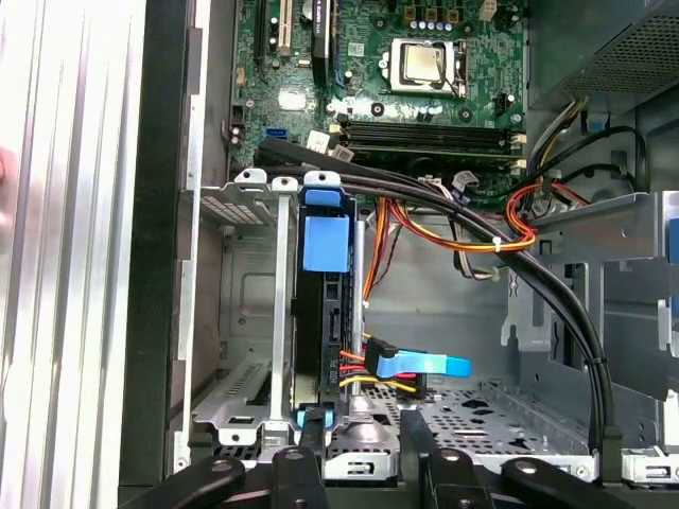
- Let me know how far beyond the disk located at (321, 319) the drive cage located at (238, 319) sits along the viewing direction. Answer in a sentence.
- Depth difference is 14.5 cm.
- Let me know how far beyond the point at (183, 74) the point at (125, 231) sits along the viewing direction. Answer in a sentence.
- Depth difference is 16.8 cm.
- Let me know how far beyond the point at (591, 240) the point at (433, 305) sits along the viewing direction. Answer in a sentence.
- Depth difference is 9.9 cm.
- Let me know how far beyond the point at (140, 94) the point at (278, 125) sits along the viewing direction. Answer in a sentence.
- Depth difference is 16.1 cm.
- Judging from the image, how far is the point at (140, 94) from the drive cage located at (238, 319)? Answer in a sentence.
- I'd say 20.6 cm.
- Say the depth of the point at (216, 241). Tell me briefly.
- About 32.6 cm from the camera.
- Based on this photo, what's the distance between the disk located at (321, 319) and the point at (433, 305)? Answer in a sentence.
- My estimate is 17.9 cm.
